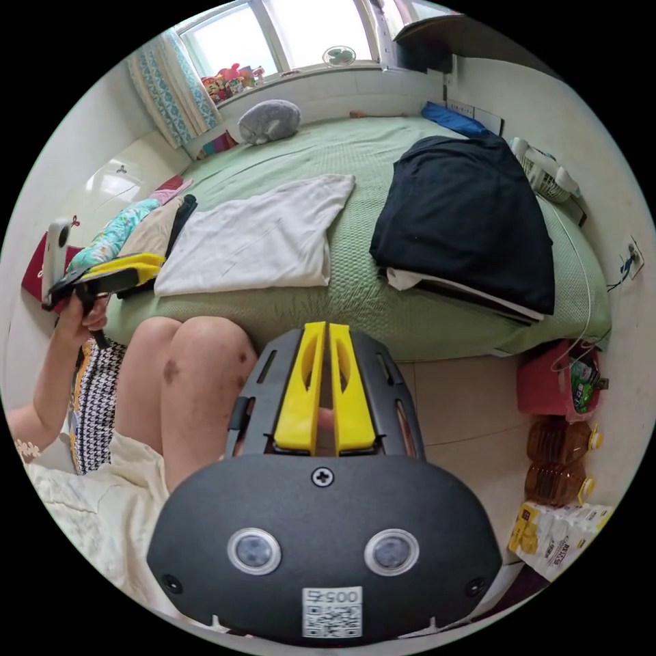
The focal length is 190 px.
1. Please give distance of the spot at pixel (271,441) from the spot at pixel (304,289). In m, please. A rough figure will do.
0.24 m
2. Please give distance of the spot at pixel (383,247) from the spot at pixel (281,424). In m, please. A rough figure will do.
0.23 m
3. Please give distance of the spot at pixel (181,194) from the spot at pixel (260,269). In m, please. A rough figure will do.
1.08 m
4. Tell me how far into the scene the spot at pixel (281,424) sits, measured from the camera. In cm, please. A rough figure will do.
7 cm
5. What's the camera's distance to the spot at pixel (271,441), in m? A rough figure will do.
0.06 m
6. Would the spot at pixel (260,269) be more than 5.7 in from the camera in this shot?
Yes
